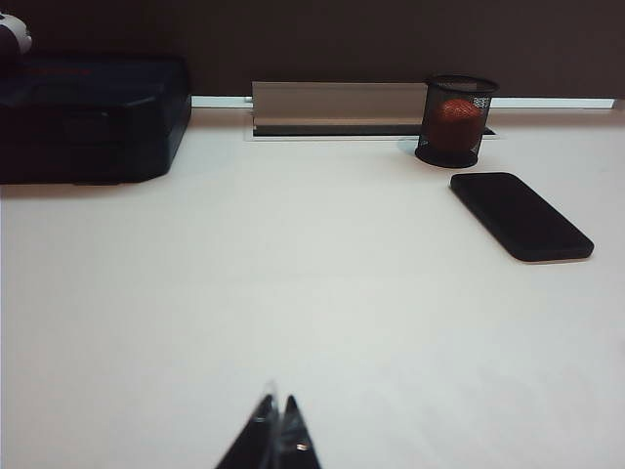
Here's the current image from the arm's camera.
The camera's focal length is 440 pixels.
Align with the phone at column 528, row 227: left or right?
right
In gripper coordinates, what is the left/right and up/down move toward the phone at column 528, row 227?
8.2 inches to the right, 4.8 inches down
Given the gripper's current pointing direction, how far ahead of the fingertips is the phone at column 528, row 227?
12.5 inches
